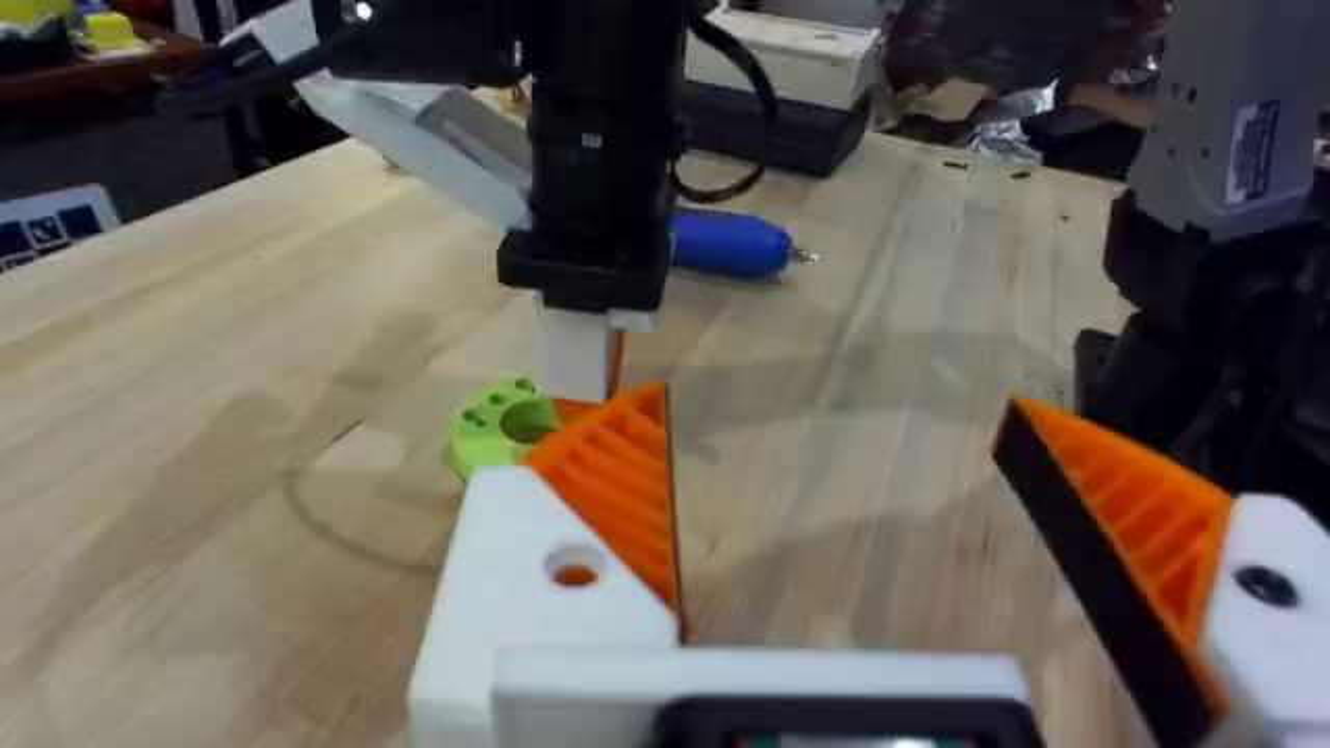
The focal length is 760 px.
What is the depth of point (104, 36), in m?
1.313
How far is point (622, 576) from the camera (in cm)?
13.2
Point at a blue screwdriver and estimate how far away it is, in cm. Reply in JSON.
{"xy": [732, 246], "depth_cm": 56.5}
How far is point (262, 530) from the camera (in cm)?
35.4
